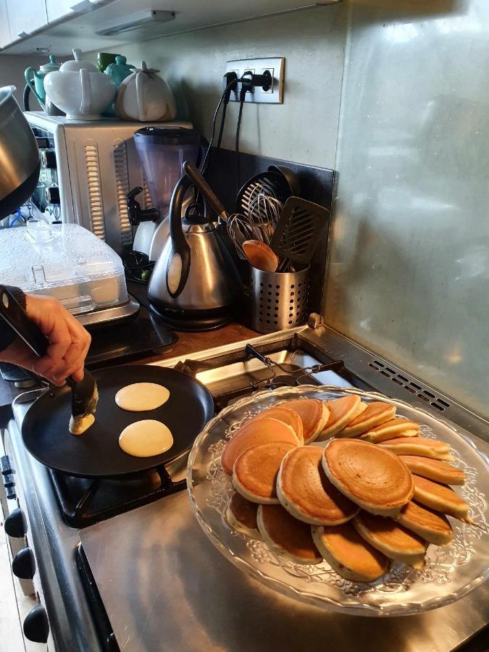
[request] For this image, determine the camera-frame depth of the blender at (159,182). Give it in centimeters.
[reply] 133.7 centimeters
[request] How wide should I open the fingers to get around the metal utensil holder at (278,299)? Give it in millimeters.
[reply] 111 millimeters
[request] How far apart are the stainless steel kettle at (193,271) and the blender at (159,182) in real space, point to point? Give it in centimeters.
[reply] 29.0 centimeters
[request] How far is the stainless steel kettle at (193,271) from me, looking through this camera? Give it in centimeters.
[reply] 112.6 centimeters
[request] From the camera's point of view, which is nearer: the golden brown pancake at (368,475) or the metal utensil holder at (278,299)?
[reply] The golden brown pancake
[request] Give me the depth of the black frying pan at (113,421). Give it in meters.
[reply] 0.904 meters
